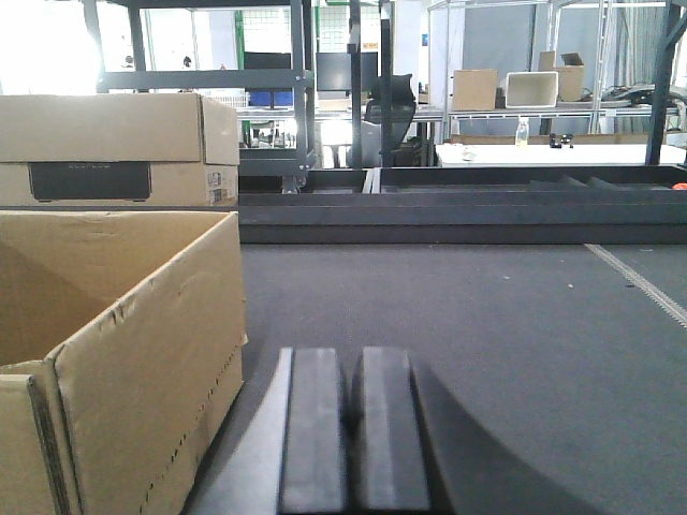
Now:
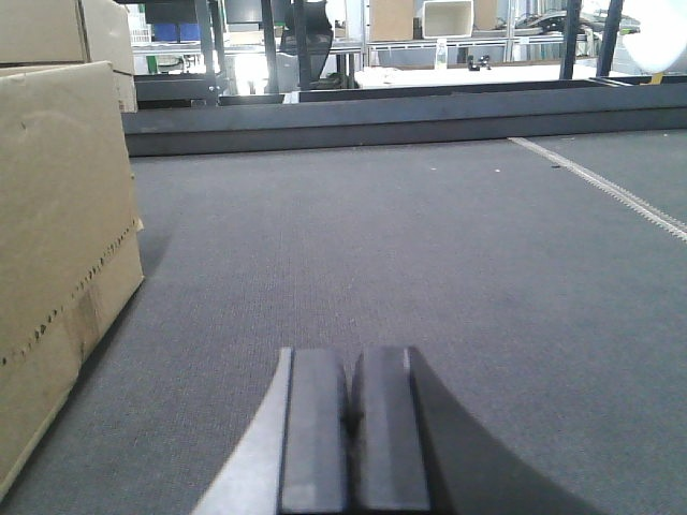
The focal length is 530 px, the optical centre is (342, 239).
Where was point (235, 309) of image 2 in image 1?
hidden
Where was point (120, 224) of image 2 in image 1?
[232, 344]
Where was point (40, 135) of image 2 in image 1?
[188, 296]
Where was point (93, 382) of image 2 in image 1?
[205, 490]
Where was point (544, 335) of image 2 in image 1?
[601, 490]
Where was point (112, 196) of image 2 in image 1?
[228, 323]
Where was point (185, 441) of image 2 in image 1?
out of view
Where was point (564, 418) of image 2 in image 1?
out of view
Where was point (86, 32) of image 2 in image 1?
[204, 135]
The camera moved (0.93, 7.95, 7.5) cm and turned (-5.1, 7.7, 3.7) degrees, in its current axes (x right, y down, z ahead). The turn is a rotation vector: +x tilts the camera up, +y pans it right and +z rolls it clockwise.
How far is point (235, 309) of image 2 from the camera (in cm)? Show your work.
In image 1: hidden, so can't triangulate
Depth by eye ≈ 44.7 cm
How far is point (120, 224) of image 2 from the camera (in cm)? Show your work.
In image 1: (232, 344)
Lens distortion: small
Without the rotation = (232, 344) rotated by (5.1, -7.7, -3.7) degrees = (163, 308)
Disparity in y = 308 − 224 = 84 px
Pixels from centre = 308 − 239 = 69 px
Depth = (focal length × move down − pixels from centre × move ahead) / disparity = (530 × 7.95 − 69 × 7.5) / 84 = (4213.5 − 517.5) / 84 = 3696 / 84 = 44.0 cm
